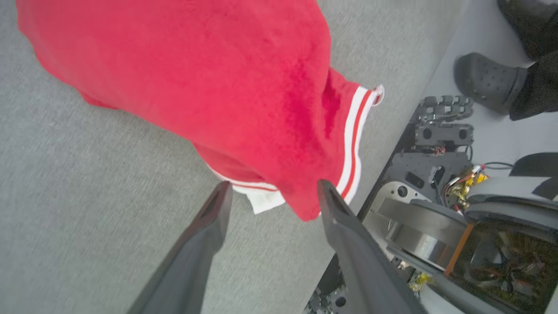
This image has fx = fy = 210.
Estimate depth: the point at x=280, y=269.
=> 22.5 centimetres
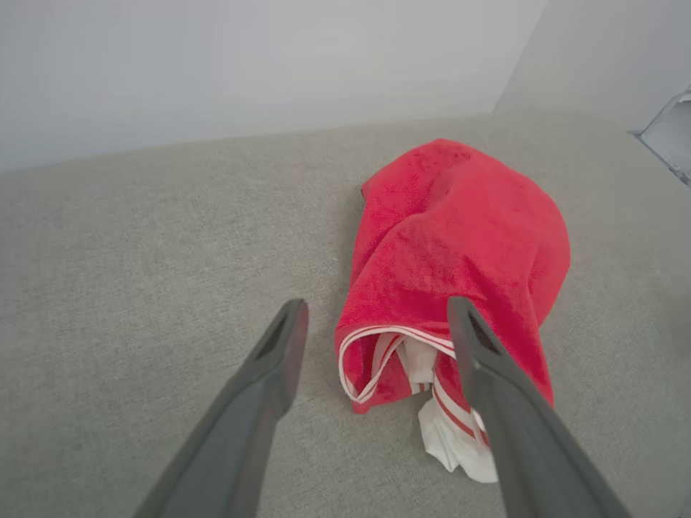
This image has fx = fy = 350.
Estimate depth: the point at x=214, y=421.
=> 6.8 centimetres
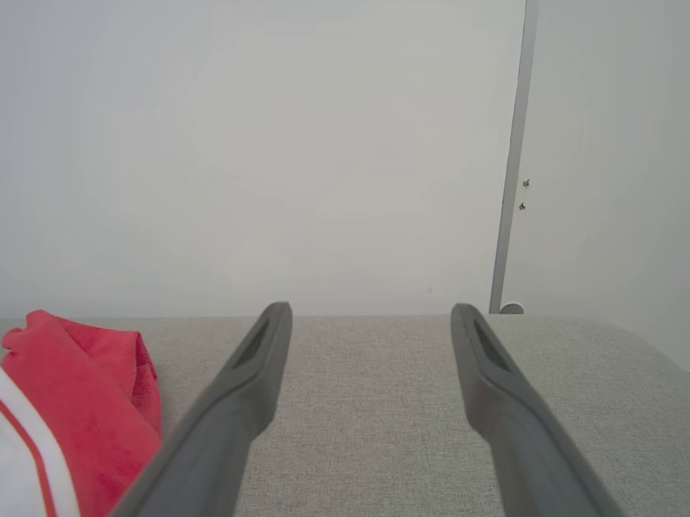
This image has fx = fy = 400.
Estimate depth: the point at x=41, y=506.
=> 19.4 centimetres
